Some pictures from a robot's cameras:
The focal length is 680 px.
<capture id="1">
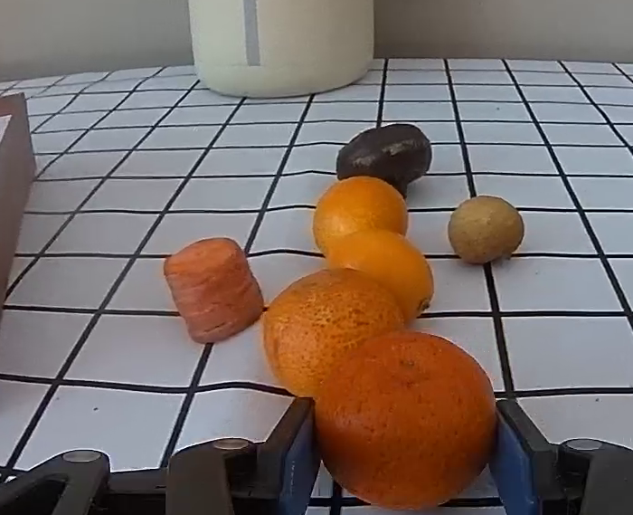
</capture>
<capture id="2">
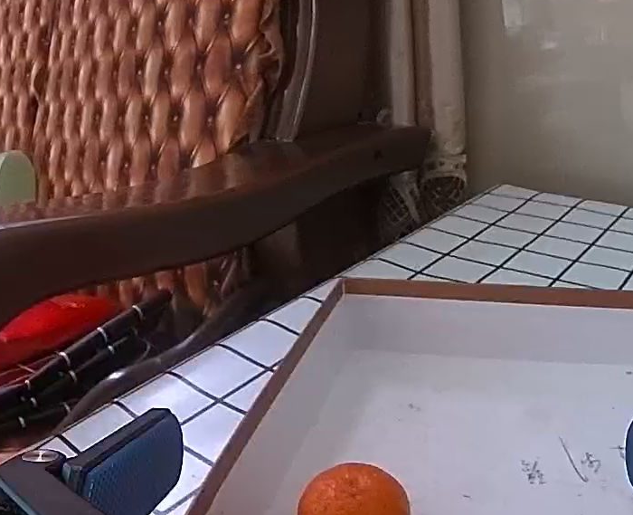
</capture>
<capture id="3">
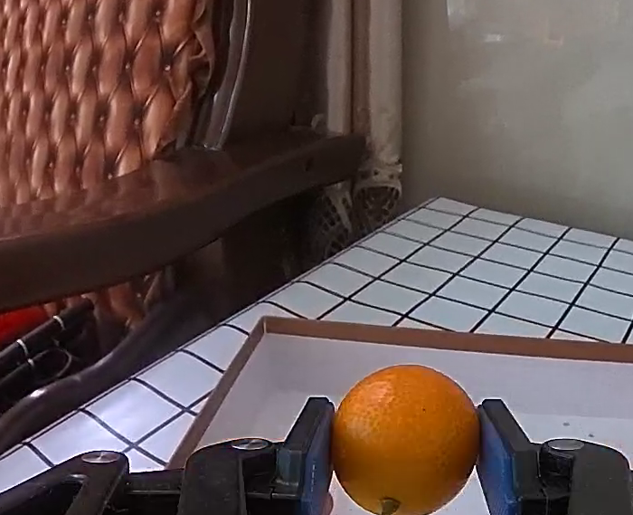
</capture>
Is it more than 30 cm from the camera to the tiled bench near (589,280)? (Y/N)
Y
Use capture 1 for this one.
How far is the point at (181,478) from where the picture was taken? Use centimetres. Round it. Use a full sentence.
The camera depth at the point at (181,478) is 9 cm.
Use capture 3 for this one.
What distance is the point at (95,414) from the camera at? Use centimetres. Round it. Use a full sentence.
The distance from the camera to the point at (95,414) is 35 cm.
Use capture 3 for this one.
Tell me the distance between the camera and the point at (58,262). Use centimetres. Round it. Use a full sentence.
The point at (58,262) lies at roughly 40 cm from the camera.
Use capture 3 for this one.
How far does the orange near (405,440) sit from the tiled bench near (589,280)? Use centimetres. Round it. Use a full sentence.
The estimated distance from the orange near (405,440) to the tiled bench near (589,280) is 40 cm.
